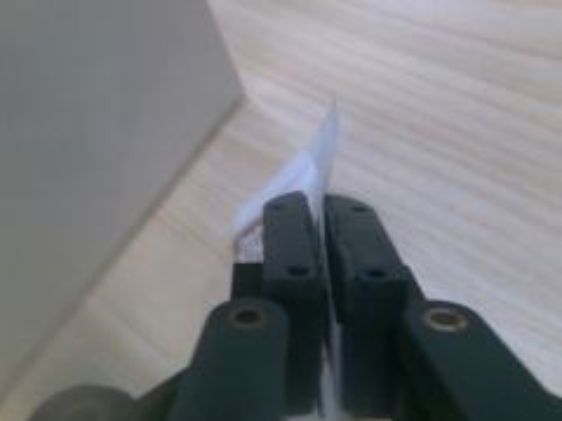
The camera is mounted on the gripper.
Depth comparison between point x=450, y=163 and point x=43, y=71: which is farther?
Point x=450, y=163
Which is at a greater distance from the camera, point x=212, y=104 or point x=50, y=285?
Point x=212, y=104
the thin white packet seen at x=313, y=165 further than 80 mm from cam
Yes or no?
Yes
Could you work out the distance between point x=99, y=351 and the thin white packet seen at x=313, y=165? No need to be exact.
75 mm
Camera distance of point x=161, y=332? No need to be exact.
132 mm
